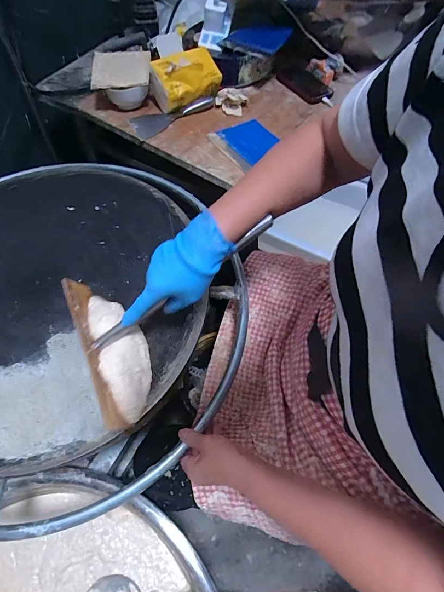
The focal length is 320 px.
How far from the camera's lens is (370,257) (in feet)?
0.953

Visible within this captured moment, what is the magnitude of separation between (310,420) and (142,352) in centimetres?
24.5

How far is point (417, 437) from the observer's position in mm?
240

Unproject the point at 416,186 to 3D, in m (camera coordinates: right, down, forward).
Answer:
(0.144, -0.082, 0.263)

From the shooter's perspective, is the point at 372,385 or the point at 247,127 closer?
the point at 372,385

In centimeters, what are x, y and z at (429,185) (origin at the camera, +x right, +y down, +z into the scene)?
(14.5, -7.8, 25.0)

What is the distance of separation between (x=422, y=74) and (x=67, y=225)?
55.7 cm

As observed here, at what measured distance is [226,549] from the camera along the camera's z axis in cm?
81.5

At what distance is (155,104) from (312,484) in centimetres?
87.4

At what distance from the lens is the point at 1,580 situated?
48.8cm

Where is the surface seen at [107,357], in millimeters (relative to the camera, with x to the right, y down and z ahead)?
(-159, 85, 411)

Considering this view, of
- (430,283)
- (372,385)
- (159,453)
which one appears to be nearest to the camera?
(430,283)

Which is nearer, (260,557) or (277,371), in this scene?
(277,371)

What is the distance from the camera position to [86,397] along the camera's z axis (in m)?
0.425

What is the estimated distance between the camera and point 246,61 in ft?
2.655

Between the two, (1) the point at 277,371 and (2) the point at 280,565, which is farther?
(2) the point at 280,565

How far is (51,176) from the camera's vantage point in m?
0.654

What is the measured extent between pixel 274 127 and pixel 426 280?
2.264 ft

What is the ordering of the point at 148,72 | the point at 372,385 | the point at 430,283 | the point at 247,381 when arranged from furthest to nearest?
the point at 148,72, the point at 247,381, the point at 372,385, the point at 430,283

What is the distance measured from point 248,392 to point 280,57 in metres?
0.858

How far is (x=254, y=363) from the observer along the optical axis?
2.026 ft

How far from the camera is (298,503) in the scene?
34.1 cm

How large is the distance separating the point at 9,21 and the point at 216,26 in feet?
1.941
